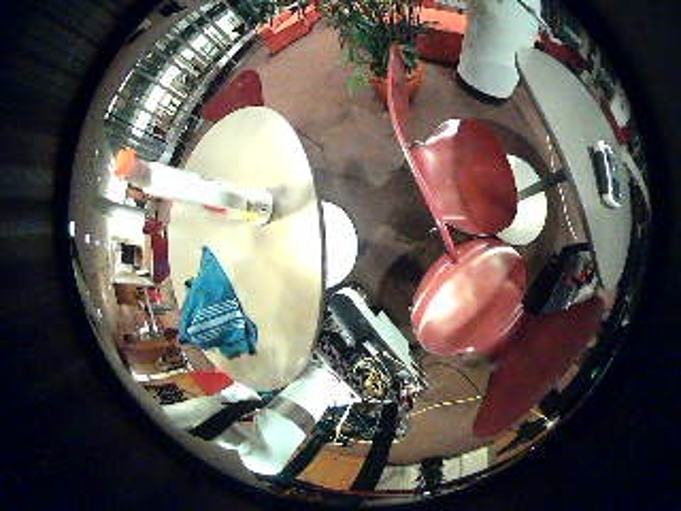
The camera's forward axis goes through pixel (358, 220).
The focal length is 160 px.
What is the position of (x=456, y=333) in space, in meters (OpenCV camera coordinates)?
(0.345, 0.435, 0.427)

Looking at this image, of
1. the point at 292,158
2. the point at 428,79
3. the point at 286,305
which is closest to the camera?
the point at 286,305

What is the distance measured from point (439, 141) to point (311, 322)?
2.463 ft

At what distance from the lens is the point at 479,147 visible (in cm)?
55.7

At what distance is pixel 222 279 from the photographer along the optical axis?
28.5cm

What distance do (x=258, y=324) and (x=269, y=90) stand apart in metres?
2.639

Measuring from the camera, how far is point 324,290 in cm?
23.8

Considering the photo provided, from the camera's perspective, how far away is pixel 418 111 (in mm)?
1076

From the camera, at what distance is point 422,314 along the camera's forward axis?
1.527ft

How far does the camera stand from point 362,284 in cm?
94.9

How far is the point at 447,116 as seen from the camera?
1.011 meters

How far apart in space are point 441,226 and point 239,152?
0.493 metres

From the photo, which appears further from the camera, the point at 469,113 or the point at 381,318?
the point at 469,113

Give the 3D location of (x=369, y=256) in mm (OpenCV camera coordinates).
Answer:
(56, 277, 972)

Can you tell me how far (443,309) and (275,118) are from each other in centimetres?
76.6

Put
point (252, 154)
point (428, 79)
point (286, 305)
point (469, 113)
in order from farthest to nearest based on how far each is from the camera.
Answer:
point (428, 79), point (469, 113), point (252, 154), point (286, 305)

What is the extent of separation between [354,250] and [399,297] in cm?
39.8

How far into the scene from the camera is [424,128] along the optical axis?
103.9cm

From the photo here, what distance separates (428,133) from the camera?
3.366 feet

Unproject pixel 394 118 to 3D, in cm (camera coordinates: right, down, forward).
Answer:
(5.6, -15.1, 23.3)

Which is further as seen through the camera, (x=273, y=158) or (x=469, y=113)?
(x=469, y=113)

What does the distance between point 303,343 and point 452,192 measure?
2.152 ft
